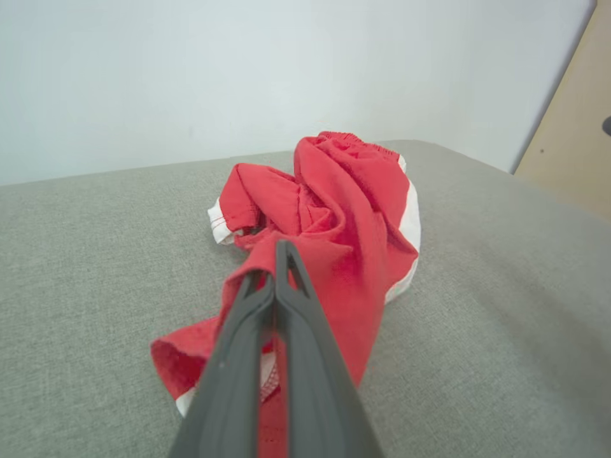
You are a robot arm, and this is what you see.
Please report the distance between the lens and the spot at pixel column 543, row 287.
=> 300 millimeters
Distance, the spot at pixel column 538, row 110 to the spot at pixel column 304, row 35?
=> 1047 millimeters
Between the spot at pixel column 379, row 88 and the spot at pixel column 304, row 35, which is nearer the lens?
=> The spot at pixel column 304, row 35
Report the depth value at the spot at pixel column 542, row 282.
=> 303 millimeters
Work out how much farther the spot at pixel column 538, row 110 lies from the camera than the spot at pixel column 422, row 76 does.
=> 380 millimeters
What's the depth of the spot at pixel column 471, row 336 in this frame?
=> 235 millimeters
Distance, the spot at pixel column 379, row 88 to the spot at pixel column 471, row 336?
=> 692 millimeters
